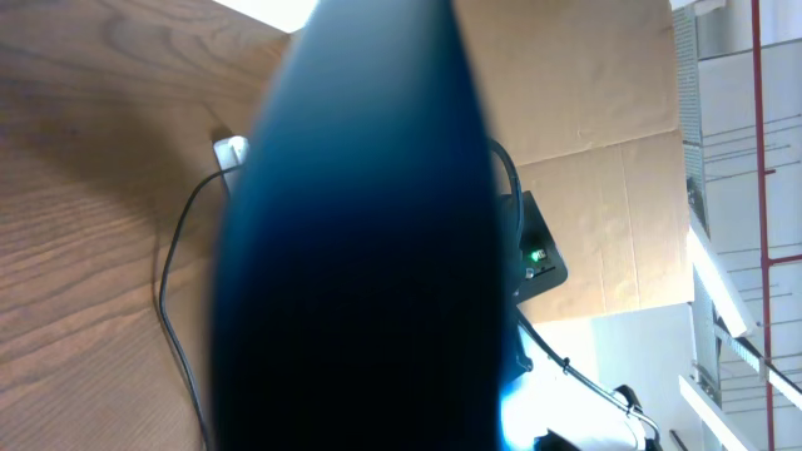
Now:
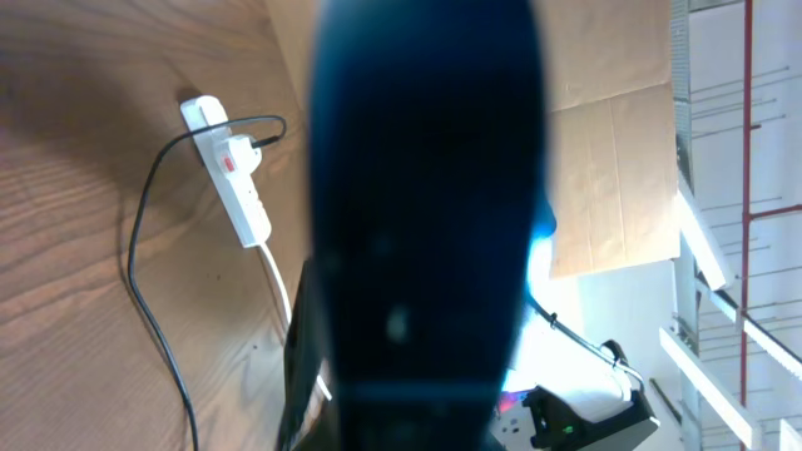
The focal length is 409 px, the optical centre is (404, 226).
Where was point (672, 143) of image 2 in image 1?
[683, 188]
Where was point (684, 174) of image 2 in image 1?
[699, 217]
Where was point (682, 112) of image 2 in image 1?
[694, 155]
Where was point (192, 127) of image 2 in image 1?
[223, 165]
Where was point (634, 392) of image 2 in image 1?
[649, 441]
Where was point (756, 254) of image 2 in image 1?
[777, 301]
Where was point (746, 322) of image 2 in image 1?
[770, 372]
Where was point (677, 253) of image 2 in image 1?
[692, 297]
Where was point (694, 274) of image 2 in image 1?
[713, 320]
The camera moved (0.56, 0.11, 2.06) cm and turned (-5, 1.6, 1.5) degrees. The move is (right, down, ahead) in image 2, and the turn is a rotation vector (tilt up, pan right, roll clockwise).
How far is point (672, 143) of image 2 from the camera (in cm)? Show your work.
Match in image 1: (683, 188)
Lens distortion: small
Without the rotation = (683, 188) rotated by (5, -1.6, -1.5) degrees = (668, 146)
Parallax in x = 668 − 672 = -4 px, too small to triangulate
Estimated depth ≈ 82.8 cm
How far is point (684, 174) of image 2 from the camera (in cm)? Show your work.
Match in image 1: (699, 217)
Lens distortion: small
Without the rotation = (699, 217) rotated by (5, -1.6, -1.5) degrees = (683, 174)
Parallax in x = 683 − 684 = -1 px, too small to triangulate
Estimated depth ≈ 266.9 cm
